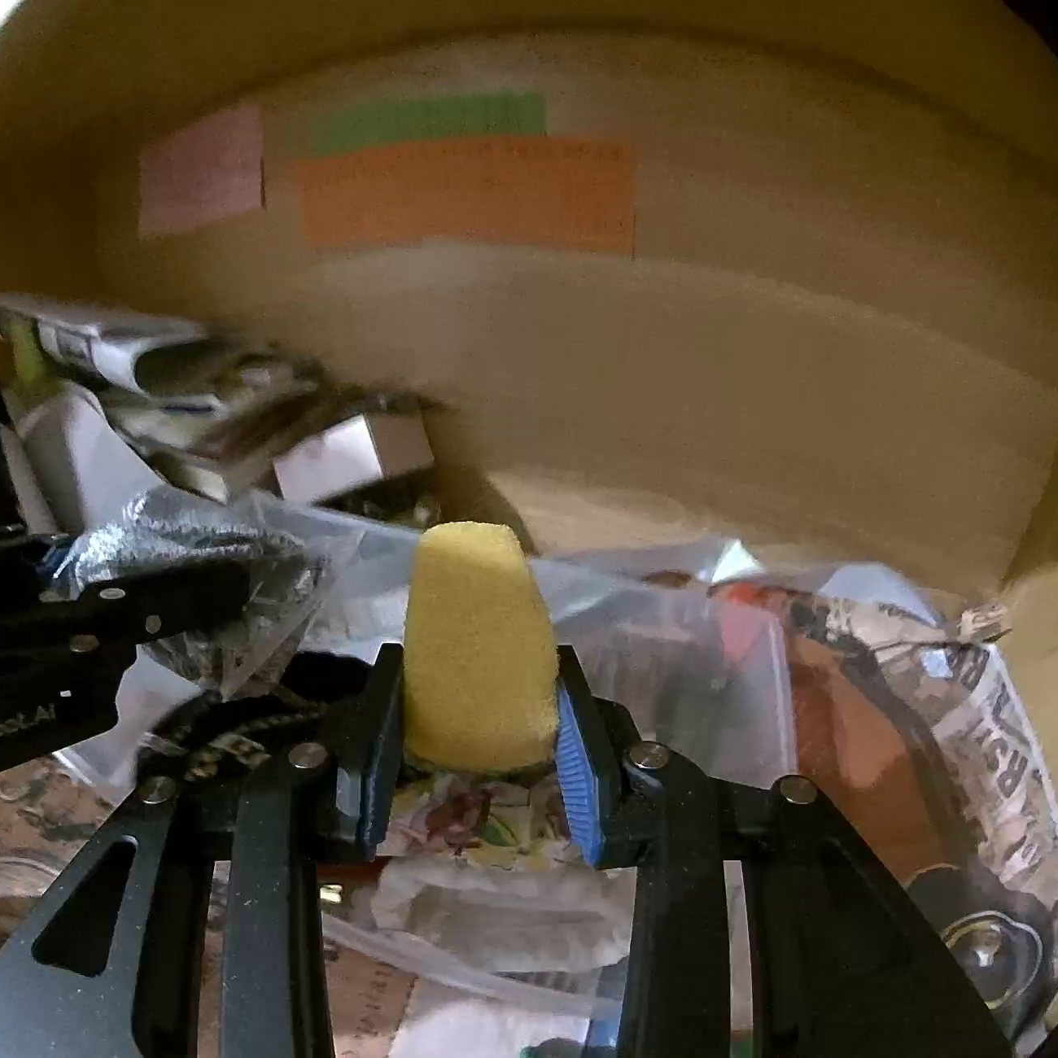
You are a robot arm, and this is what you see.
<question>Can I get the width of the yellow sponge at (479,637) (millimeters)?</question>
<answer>about 35 millimeters</answer>
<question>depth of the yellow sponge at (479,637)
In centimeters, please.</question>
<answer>about 12 centimeters</answer>
